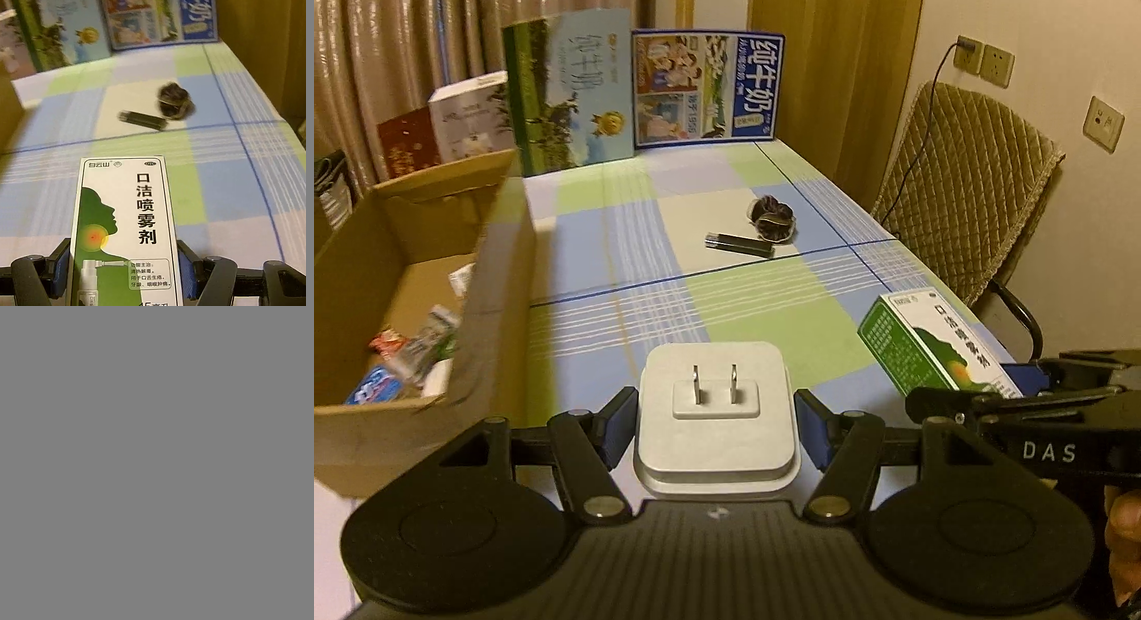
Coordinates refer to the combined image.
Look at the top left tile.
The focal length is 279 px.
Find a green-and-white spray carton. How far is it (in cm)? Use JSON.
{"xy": [124, 238], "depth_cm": 12.9}
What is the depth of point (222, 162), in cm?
35.3
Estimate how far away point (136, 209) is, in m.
0.139
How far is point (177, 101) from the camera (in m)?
0.418
